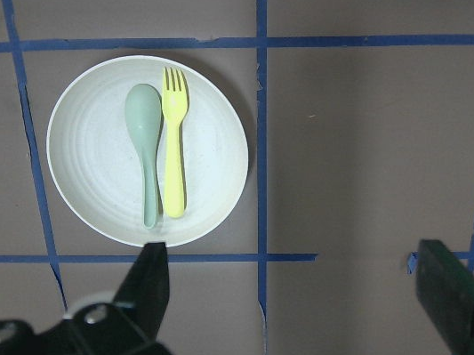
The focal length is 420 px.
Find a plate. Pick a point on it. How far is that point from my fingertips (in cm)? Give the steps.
Where the fingertips would meet: pixel (291, 250), depth ≈ 15.9 cm
Plate: pixel (91, 153), depth ≈ 43.2 cm
Ahead = object depth - fingertip depth = 43.2 - 15.9 = 27.3 cm
Right of the fingertips ≈ -18.9 cm
Down from the fingertips ≈ -3.5 cm
Total distance = sqrt(ahead^2 + right^2 + down^2) = sqrt(27.3^2 + (-18.9)^2 + (-3.5)^2) = 33.4 cm
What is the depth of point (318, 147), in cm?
43.4
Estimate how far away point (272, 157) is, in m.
0.44
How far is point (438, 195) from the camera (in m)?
0.45
